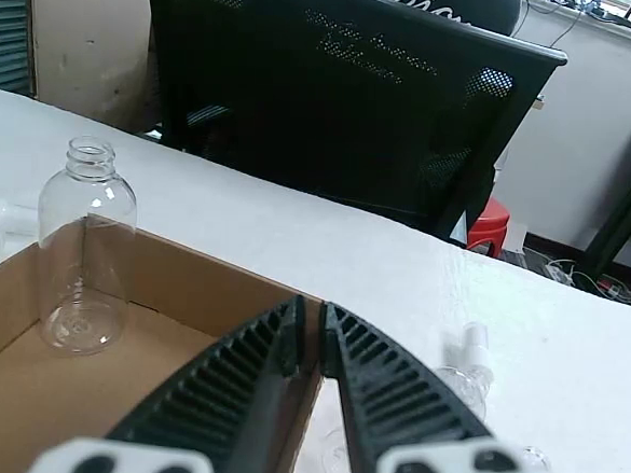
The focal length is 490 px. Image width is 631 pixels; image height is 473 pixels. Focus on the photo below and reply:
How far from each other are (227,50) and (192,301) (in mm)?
420

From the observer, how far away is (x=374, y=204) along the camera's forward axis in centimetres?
71.2

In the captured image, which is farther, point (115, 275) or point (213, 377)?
point (115, 275)

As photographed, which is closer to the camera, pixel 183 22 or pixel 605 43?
pixel 183 22

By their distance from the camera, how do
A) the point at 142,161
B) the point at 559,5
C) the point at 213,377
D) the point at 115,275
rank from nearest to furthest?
the point at 213,377 < the point at 115,275 < the point at 142,161 < the point at 559,5

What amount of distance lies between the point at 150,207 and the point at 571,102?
173.6 centimetres

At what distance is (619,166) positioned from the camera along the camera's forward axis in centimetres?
178.9

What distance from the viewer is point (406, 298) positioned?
422mm

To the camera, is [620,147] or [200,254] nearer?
[200,254]

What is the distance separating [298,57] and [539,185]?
62.37 inches

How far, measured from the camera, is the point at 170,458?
0.07 meters

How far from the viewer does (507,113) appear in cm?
58.9

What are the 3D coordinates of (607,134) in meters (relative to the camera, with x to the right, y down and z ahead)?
(1.067, -0.374, 1.750)

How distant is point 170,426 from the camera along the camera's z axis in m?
0.09

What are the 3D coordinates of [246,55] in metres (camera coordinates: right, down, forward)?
(-0.087, -0.229, 0.621)

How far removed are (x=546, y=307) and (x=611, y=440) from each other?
14.8 cm

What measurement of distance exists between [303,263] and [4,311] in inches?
8.79

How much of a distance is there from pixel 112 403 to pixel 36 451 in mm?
41

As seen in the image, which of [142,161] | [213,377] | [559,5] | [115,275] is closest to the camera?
[213,377]

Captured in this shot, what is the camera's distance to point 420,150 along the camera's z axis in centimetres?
64.3

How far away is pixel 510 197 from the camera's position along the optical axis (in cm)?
197.2

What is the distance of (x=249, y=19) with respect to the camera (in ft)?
1.91

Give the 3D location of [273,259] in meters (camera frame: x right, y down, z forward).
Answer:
(-0.036, 0.020, 0.421)
